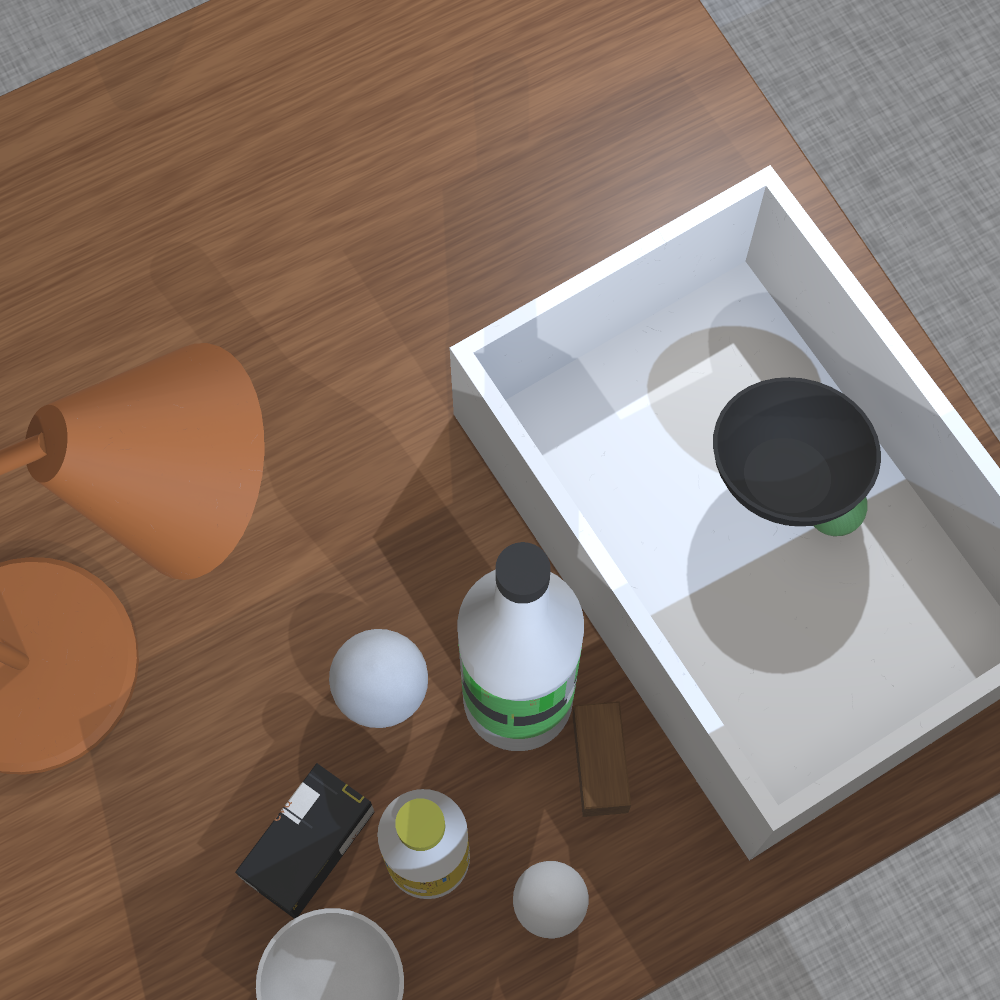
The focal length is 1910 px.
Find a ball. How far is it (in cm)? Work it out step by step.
Position in the image: (378, 678)
Opposite edges: (329, 678), (427, 678)
Size in pixels = 427 - 329 = 98 px
Actual size ≈ 6.5 cm
Depth = focal length × actual size / size in pixels = 1910 × 6.5 / 98 = 126.7 cm
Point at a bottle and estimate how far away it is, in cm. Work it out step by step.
Position in the image: (519, 650)
Opposite edges: (459, 646), (581, 646)
Size in pixels = 581 - 459 = 122 px
Actual size ≈ 7.2 cm
Depth = focal length × actual size / size in pixels = 1910 × 7.2 / 122 = 112.7 cm
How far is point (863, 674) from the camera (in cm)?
132.0
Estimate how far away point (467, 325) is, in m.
1.410
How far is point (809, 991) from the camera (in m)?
2.161
